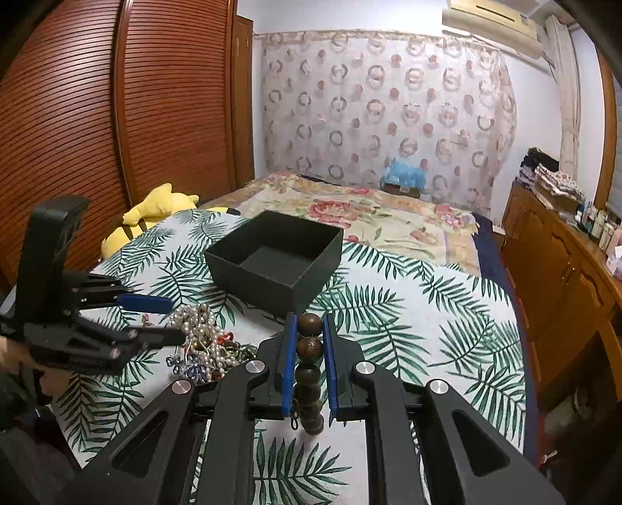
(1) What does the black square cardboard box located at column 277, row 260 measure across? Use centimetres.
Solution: 15.3 centimetres.
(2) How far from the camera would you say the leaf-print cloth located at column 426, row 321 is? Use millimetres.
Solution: 252 millimetres.
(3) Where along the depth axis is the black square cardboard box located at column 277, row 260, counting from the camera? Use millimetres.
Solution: 348 millimetres.
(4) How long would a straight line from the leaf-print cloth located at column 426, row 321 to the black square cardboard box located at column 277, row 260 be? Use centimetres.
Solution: 22.0 centimetres.
